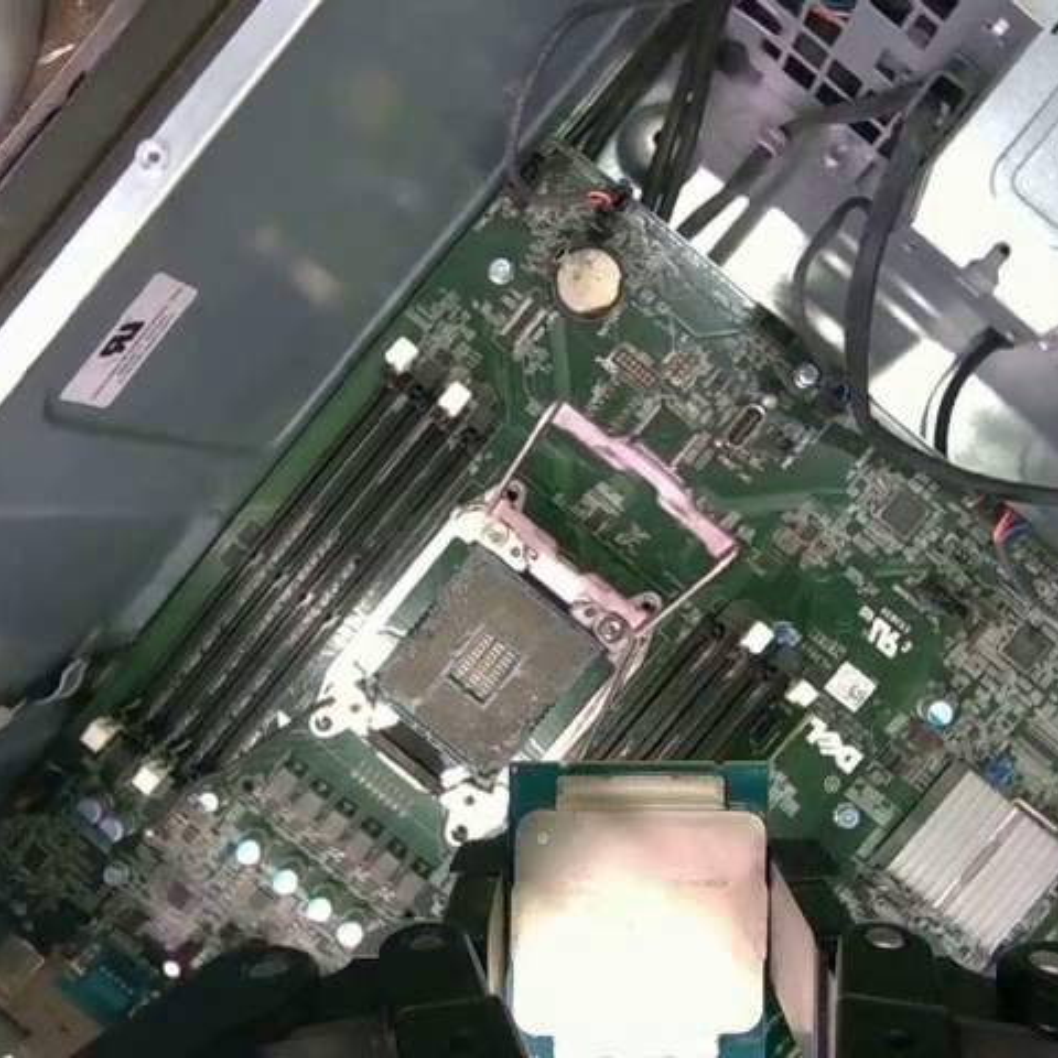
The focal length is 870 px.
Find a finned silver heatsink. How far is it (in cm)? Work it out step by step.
Location: (970, 849)
Endpoints: (915, 808), (1033, 904)
Size in pixels = √((1033 − 915)² + (904 − 808)²) = 152 px
Actual size ≈ 4.8 cm
Depth = focal length × actual size ÷ size in pixels = 870 × 4.8 ÷ 152 = 27.5 cm
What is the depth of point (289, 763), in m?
0.279
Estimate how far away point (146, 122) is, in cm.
12.6
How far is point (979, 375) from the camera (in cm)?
28.9
